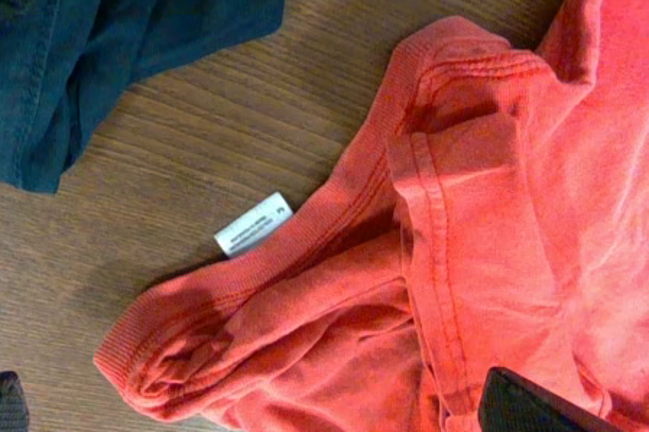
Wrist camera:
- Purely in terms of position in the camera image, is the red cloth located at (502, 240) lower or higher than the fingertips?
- Higher
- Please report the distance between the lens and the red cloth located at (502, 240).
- Roughly 6.7 in
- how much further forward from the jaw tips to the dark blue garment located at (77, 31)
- Roughly 3.1 in
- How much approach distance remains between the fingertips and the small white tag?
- Roughly 4.3 in
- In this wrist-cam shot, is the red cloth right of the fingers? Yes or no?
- Yes
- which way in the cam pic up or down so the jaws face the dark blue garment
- Up
